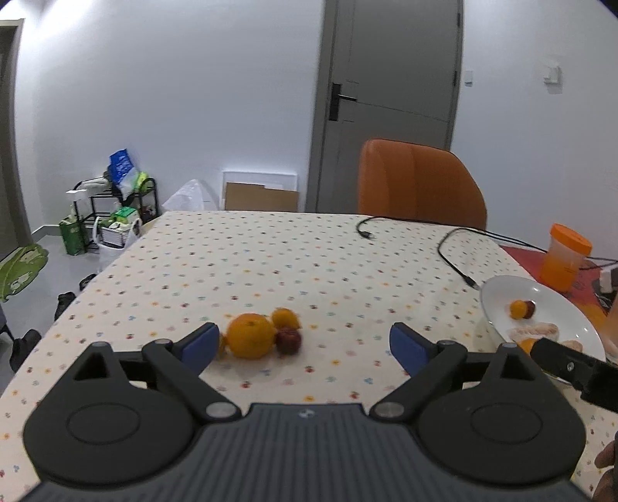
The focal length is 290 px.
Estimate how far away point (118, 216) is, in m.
1.402
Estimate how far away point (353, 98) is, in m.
1.448
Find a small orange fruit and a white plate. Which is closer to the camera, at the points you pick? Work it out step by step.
Small orange fruit: at (250, 335), depth ≈ 22.6 cm
White plate: at (501, 290), depth ≈ 31.8 cm
Compare the depths: 22.6 < 31.8
Closer to the camera: small orange fruit
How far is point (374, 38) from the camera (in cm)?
126.6
